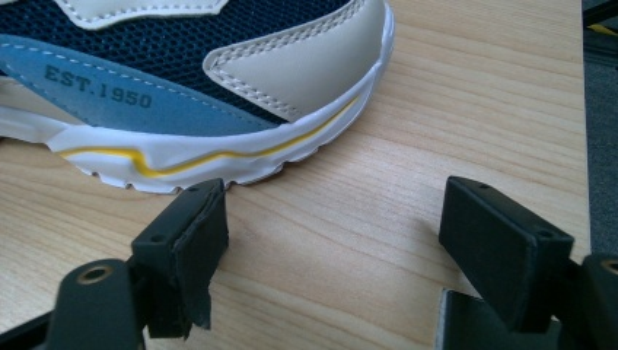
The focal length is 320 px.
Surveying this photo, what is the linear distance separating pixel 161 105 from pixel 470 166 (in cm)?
10.9

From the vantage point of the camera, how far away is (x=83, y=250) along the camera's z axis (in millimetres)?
105

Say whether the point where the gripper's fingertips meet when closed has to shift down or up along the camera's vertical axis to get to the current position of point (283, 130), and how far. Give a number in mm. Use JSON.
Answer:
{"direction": "up", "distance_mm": 20}

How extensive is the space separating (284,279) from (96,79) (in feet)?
0.251

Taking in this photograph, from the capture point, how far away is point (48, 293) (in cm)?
9.8

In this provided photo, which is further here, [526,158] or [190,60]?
[526,158]

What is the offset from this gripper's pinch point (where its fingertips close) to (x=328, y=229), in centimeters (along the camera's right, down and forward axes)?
(-0.2, 1.2, -0.4)

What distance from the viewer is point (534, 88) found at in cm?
14.0

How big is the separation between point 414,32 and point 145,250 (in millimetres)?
157

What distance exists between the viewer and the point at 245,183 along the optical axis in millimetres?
112

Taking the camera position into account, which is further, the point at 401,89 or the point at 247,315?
the point at 401,89

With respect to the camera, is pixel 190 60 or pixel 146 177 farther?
pixel 146 177

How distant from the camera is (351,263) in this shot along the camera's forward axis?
10.2 centimetres

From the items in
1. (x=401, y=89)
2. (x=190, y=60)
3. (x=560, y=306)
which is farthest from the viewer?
(x=401, y=89)

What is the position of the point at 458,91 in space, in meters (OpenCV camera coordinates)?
(0.066, -0.037, 0.140)

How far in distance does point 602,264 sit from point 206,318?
0.083m

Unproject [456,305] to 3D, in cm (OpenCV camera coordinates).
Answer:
(4.5, 3.9, 9.5)

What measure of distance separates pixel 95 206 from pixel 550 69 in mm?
201

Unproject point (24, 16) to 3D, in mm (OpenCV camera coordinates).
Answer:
(-65, -36, 72)

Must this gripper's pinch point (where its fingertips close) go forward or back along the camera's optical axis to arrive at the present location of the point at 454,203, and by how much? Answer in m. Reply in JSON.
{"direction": "back", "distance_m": 0.030}

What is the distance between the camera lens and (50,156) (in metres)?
0.123

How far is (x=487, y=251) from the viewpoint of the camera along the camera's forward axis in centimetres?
7.0

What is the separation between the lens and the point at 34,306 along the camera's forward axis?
96 mm

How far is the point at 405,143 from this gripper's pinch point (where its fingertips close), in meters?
0.038

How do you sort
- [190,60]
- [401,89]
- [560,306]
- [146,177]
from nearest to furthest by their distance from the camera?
[560,306]
[190,60]
[146,177]
[401,89]

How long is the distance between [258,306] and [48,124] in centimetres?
8.6

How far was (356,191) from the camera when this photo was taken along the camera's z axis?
0.115m
